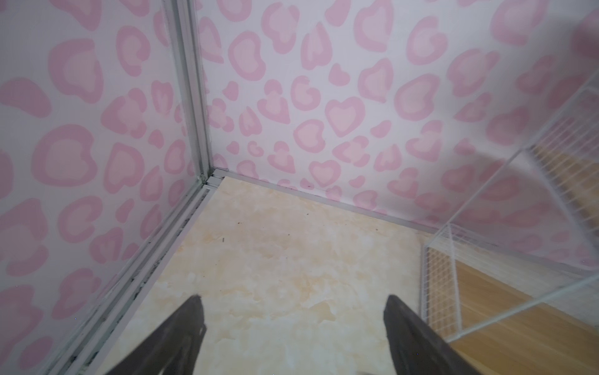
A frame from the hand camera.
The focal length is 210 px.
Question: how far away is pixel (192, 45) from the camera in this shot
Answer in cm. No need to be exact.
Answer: 36 cm

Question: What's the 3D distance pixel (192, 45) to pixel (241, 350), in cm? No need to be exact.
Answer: 45 cm

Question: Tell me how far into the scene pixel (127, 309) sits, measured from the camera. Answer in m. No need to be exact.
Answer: 0.31 m

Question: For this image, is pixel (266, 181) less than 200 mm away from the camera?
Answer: no

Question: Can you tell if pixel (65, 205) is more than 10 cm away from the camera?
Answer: yes

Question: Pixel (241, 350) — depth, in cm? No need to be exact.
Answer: 28 cm

